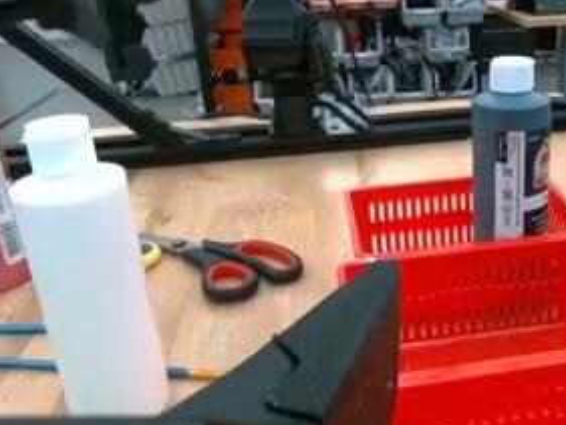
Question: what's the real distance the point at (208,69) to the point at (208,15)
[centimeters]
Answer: Approx. 245 cm.

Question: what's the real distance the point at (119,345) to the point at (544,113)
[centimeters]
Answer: Approx. 26 cm.

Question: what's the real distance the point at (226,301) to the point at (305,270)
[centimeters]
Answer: Approx. 6 cm.

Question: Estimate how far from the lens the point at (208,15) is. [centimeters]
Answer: Approx. 37 cm.

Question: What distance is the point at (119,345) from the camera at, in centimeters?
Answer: Approx. 35 cm.

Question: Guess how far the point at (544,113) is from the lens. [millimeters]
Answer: Approx. 354 mm.

